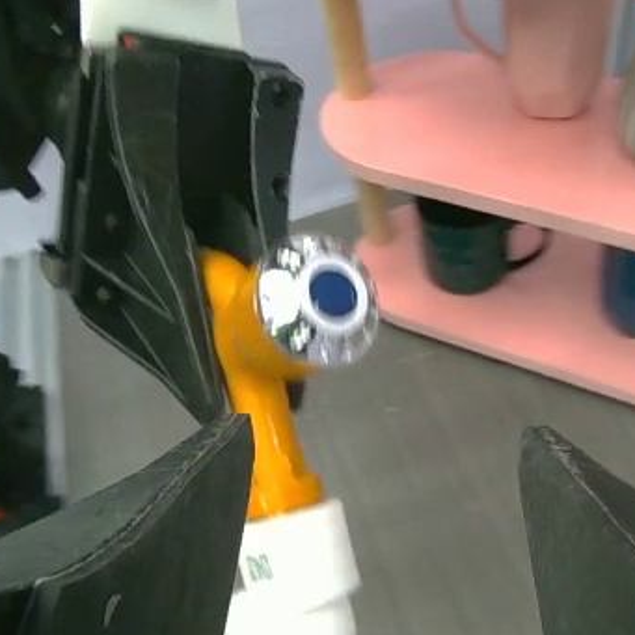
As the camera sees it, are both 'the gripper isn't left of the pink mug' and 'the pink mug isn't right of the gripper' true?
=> No.
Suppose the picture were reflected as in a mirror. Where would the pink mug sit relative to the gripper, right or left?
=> Left.
